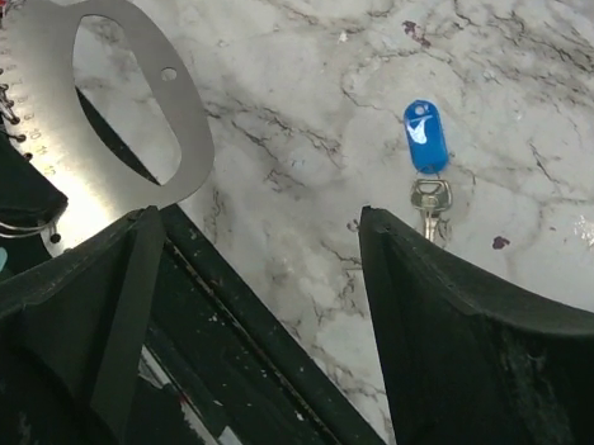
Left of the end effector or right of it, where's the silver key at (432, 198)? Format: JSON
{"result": "right"}
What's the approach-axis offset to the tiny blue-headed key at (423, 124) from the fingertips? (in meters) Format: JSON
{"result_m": 0.141}
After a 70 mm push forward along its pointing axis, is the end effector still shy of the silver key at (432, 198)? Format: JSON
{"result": true}
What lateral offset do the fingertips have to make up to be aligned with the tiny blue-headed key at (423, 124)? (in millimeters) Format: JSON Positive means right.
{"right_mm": 101}
